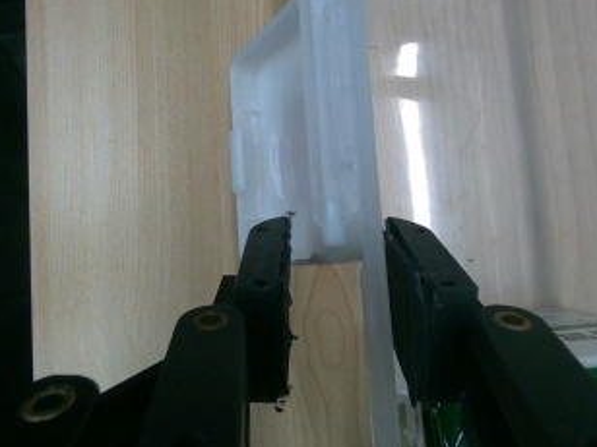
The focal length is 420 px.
[request] What distance is there between the surface at x=537, y=31 and the surface at x=190, y=297?
[reply] 191 millimeters
[request] From this vantage point, how far off is the surface at x=190, y=297?
[reply] 182 millimeters
[request] The surface at x=537, y=31: less than 400 millimeters from camera? Return a boolean.
[reply] true
[request] How far is the surface at x=499, y=107 from me, looking through this camera?
[reply] 181 millimeters
[request] How much distance lies between the surface at x=185, y=161 and the surface at x=31, y=18, point to point?
[reply] 102 millimeters
[request] I'm wondering how far the surface at x=470, y=237 is from the surface at x=130, y=37.
[reply] 177 millimeters
[request] Depth estimate for the surface at x=31, y=18, please.
[reply] 198 millimeters
[request] How far from the camera would you say the surface at x=470, y=237 is?
[reply] 177 millimeters
